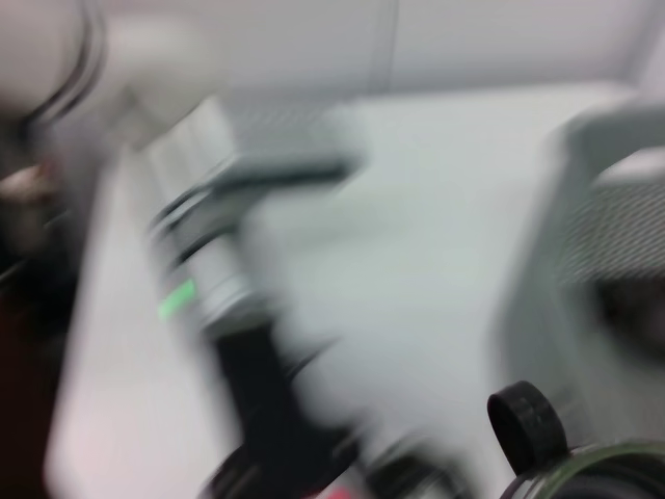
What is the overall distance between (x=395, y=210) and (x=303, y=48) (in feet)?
0.746

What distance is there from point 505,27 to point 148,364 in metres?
0.538

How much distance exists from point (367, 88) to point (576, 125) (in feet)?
1.305

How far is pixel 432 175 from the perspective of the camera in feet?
2.158

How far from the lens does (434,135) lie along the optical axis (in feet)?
2.290

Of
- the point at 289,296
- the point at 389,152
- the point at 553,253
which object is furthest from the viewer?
the point at 389,152

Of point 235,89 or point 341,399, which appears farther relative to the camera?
point 235,89

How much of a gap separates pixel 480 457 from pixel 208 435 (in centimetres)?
20.4

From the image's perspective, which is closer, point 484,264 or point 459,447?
point 459,447

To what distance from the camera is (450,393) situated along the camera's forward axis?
50.3 cm

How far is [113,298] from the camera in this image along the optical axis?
55.3 centimetres

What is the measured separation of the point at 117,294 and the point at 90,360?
0.214 feet

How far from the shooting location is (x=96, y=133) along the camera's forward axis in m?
0.745

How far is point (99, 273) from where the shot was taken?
57.1 centimetres

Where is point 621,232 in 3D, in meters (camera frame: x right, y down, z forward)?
(0.229, -0.015, 0.515)

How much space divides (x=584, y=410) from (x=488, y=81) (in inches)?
20.27

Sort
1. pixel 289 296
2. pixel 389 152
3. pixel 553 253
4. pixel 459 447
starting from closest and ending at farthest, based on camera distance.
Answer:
1. pixel 553 253
2. pixel 459 447
3. pixel 289 296
4. pixel 389 152

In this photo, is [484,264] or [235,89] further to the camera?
[235,89]

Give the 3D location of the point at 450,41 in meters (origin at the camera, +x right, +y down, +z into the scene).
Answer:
(0.129, -0.244, 0.736)

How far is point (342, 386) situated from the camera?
504mm

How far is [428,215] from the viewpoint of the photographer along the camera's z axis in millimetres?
621

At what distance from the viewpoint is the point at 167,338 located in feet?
1.734

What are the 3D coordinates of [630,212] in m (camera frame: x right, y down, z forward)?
(0.229, -0.031, 0.501)
